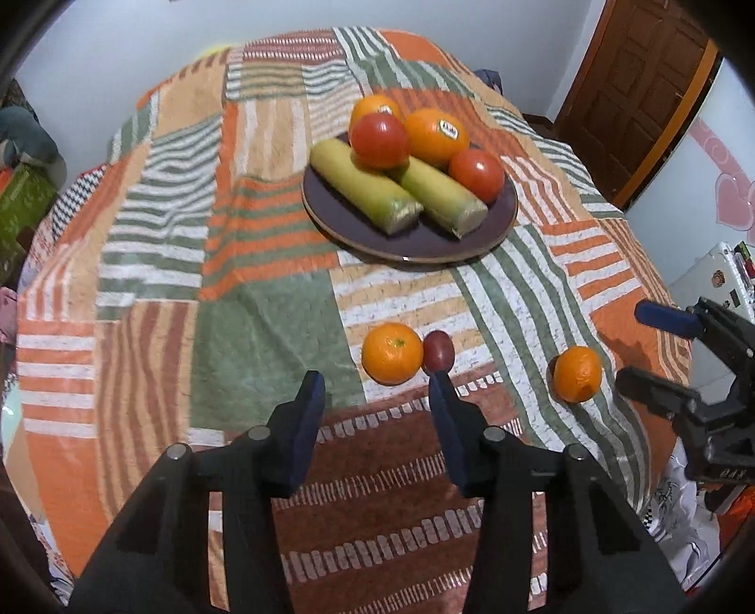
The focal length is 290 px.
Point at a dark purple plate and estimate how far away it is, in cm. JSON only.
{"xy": [423, 243], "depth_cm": 21.9}
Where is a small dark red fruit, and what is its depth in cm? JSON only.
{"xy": [439, 346], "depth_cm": 16.4}
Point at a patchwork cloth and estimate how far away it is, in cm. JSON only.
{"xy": [184, 303], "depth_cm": 18.2}
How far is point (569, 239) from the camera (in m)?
0.242
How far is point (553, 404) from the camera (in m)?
0.158
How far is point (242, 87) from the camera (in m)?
0.296
